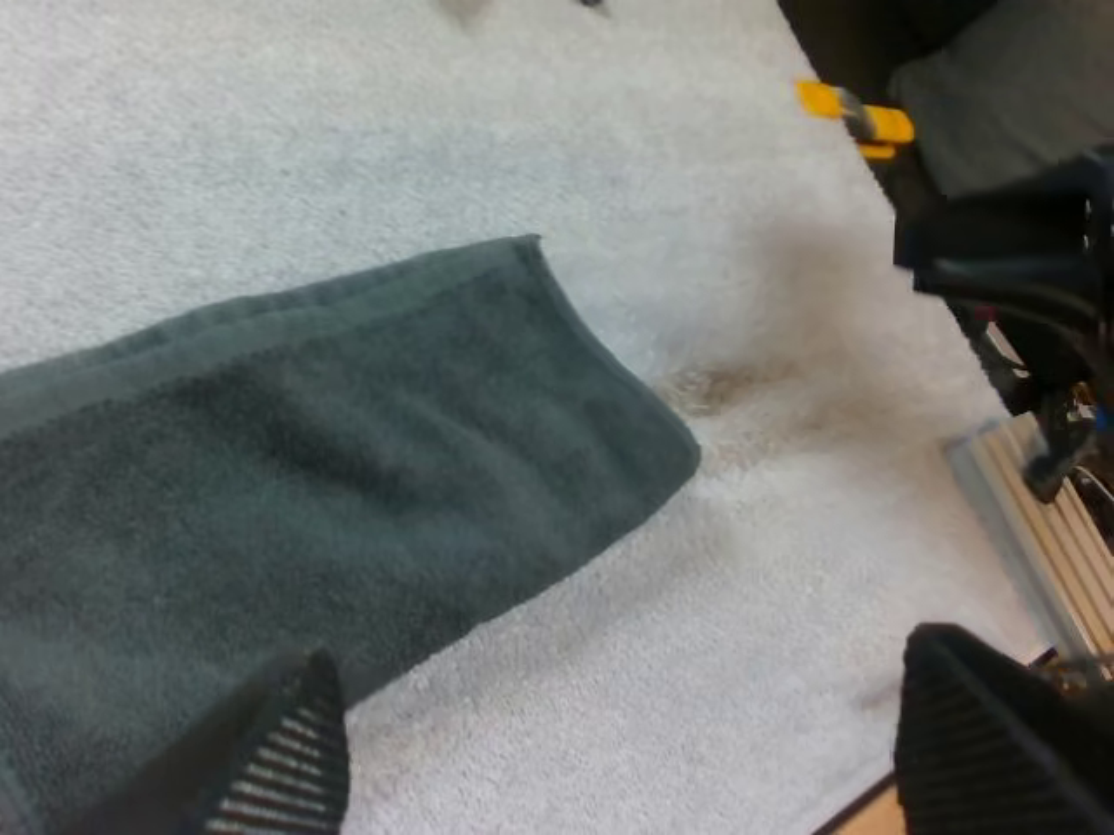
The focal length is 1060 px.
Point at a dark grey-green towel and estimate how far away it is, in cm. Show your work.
Location: (354, 465)
Endpoints: (208, 308), (370, 689)
Span in pixels = sqrt((370 - 208)^2 + (689 - 308)^2) = 414 px
Actual span: about 15.1 cm
Distance from the camera = focal length * actual span / span in pixels = 1060 * 15.1 / 414 = 38.7 cm
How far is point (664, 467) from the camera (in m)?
0.486
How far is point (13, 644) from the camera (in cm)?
30.9
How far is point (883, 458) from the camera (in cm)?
59.2
